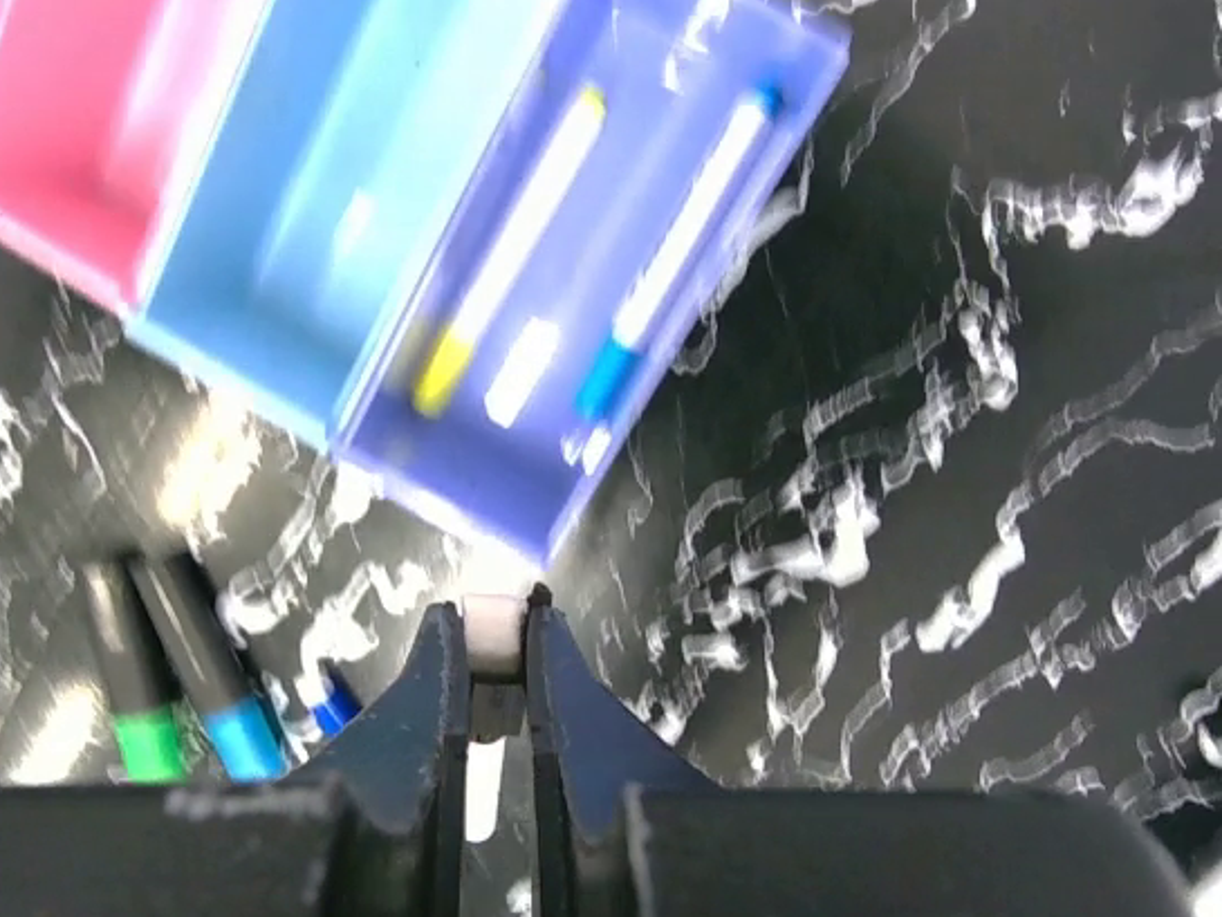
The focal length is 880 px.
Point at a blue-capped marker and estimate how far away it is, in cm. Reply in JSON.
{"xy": [169, 584], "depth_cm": 36.6}
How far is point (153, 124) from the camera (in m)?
0.327
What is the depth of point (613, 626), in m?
0.349
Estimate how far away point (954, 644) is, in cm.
32.9
